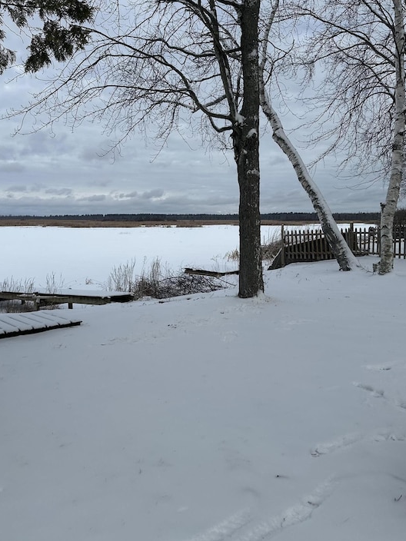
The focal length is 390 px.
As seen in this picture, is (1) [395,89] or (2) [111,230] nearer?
(1) [395,89]

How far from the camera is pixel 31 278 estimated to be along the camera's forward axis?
1589cm

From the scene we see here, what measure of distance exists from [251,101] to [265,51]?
3159 mm

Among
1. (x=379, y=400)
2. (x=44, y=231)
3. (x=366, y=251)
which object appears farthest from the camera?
(x=44, y=231)

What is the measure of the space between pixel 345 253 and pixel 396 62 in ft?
17.9

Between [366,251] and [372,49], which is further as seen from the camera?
[366,251]

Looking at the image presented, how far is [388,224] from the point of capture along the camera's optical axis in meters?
10.9

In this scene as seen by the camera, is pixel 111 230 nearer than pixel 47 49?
No

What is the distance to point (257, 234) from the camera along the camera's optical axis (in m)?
7.62

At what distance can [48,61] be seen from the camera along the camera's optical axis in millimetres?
5503

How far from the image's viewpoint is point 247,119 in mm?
7274

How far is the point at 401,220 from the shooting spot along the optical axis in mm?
20602

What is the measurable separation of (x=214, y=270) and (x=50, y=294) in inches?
281

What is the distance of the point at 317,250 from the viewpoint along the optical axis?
16.6 metres

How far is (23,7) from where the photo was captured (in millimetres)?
5009

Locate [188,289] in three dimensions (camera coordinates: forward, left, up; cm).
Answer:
(1234, 46, -58)

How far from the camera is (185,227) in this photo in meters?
66.3

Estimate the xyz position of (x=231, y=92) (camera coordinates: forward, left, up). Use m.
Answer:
(7.73, -0.58, 3.58)

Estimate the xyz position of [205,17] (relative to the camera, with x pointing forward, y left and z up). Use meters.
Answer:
(7.28, -0.05, 4.85)

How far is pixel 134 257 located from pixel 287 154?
38.7 ft

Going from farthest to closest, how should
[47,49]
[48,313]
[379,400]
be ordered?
1. [48,313]
2. [47,49]
3. [379,400]

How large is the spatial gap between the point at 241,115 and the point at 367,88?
7.28 meters

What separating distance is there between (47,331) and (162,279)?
7.83 metres
